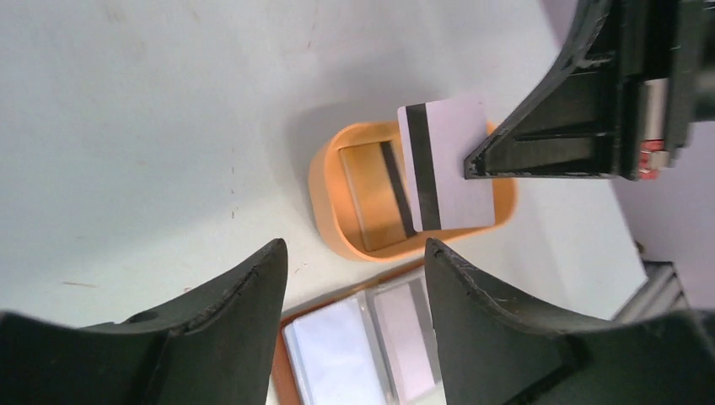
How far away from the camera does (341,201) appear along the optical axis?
0.29m

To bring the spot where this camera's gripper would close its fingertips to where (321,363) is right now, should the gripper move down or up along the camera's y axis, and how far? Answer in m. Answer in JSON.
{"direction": "down", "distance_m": 0.095}

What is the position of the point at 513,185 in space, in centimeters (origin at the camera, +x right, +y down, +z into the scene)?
(14.6, -1.8, 34.1)

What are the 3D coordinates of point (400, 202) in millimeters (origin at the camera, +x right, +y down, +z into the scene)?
(36, -2, 318)

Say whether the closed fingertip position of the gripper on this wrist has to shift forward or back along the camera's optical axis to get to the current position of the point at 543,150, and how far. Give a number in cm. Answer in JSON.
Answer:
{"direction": "forward", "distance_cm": 6.0}

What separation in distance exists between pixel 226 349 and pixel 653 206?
64.2 cm

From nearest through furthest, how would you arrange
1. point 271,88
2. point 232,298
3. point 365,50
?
point 232,298 < point 271,88 < point 365,50

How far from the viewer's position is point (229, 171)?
0.26 meters

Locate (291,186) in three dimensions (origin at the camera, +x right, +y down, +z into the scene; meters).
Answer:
(-0.052, -0.014, 0.278)

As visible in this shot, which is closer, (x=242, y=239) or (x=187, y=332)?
(x=187, y=332)

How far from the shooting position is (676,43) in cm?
16.1

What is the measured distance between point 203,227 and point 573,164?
0.23m

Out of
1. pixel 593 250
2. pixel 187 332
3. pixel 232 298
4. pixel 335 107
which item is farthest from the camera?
pixel 593 250

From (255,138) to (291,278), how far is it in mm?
108

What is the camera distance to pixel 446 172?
23.5 cm

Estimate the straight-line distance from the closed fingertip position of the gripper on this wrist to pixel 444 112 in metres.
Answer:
0.12

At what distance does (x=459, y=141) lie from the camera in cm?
22.8

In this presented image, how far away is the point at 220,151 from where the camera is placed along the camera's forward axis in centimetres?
25.7

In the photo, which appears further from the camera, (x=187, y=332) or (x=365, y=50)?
(x=365, y=50)

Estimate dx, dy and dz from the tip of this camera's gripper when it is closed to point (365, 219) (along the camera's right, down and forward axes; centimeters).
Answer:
(0.7, -0.5, 14.9)

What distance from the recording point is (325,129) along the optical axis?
30.0cm

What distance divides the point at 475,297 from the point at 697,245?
0.61m

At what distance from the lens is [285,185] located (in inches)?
10.85

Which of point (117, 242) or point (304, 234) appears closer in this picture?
point (117, 242)

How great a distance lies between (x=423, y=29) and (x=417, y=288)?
0.26m

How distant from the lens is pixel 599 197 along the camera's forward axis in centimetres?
47.5

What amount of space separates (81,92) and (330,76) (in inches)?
6.98
